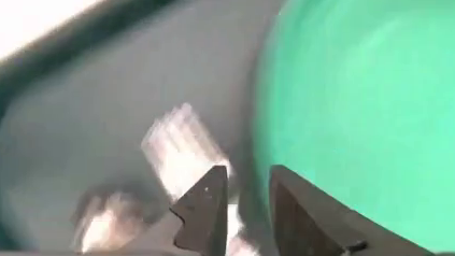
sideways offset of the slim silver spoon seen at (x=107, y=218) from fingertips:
left by 3in
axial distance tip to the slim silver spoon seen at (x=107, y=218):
3in
